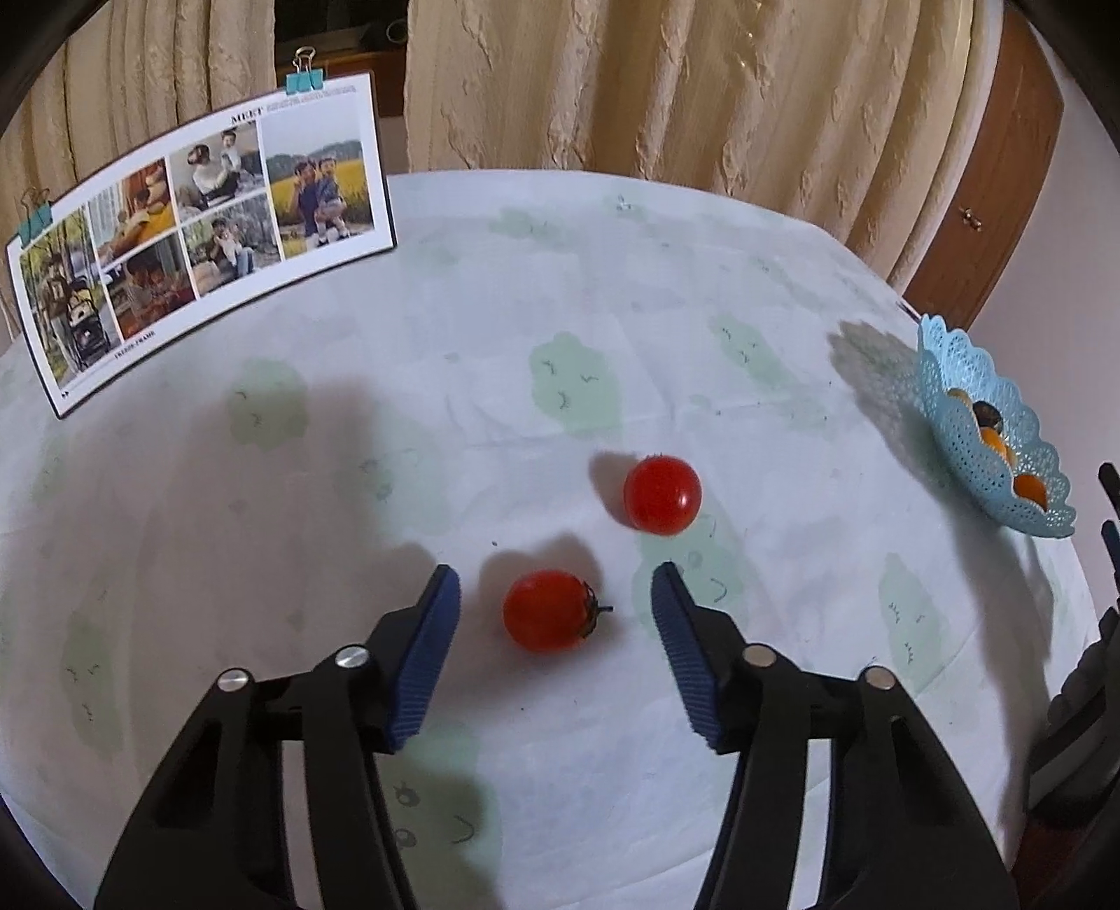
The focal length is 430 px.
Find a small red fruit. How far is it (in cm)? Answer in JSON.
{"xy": [663, 491], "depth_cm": 14.6}
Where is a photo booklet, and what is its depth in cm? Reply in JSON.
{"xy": [262, 194], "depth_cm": 18.7}
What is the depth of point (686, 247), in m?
0.324
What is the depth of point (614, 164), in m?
0.535
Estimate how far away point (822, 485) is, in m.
0.185
